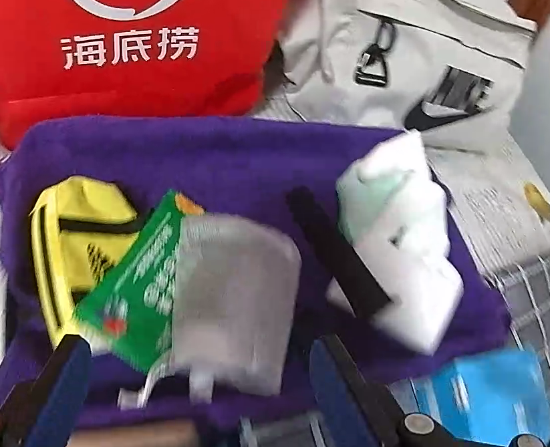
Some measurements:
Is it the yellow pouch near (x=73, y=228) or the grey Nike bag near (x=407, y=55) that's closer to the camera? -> I'd say the yellow pouch.
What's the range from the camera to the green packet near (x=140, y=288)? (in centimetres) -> 21.3 centimetres, roughly.
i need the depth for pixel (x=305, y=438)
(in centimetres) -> I'd say 22.9 centimetres.
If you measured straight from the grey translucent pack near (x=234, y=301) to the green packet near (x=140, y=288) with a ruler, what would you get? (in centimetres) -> Just about 5.5 centimetres.
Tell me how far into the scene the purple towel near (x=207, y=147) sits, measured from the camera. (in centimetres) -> Somewhere near 31.4 centimetres.
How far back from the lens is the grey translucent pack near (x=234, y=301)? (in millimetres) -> 233 millimetres, roughly.
